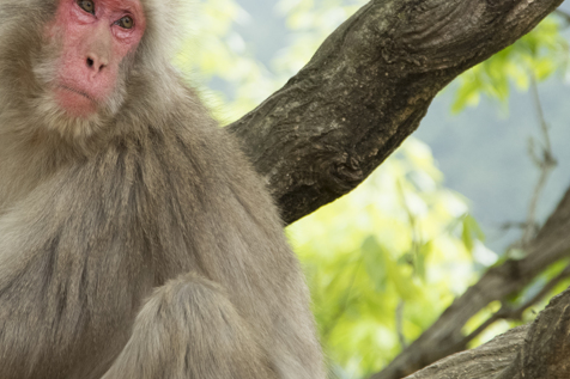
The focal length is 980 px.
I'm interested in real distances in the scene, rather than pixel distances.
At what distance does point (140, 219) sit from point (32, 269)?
1.35 ft

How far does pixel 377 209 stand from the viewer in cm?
914

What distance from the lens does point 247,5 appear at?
23.3 m

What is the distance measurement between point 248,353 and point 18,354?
738mm

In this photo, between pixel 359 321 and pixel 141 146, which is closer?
pixel 141 146

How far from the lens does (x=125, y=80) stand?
11.8 ft

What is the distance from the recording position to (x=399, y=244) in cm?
908

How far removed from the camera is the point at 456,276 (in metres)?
9.12

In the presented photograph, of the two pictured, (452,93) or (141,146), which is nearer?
(141,146)

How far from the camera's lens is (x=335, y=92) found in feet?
13.0

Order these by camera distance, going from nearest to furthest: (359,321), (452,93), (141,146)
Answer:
(141,146) → (359,321) → (452,93)

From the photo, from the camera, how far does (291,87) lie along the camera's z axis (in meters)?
4.12

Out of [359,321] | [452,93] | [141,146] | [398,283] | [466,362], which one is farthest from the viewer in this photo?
[452,93]

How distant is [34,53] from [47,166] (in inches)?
16.8

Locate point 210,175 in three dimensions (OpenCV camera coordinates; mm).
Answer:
(-273, -53, 3573)

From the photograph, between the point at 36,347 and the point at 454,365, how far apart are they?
132 cm

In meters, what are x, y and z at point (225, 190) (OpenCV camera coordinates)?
(-0.21, 0.00, 3.55)

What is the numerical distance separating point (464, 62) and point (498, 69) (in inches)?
99.5

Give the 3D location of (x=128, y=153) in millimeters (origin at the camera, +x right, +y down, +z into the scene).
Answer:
(-559, -128, 3491)

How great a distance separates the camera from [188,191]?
3.48 meters

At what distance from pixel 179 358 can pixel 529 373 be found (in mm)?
1261

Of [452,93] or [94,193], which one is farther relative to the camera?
[452,93]

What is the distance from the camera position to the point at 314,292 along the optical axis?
297 inches
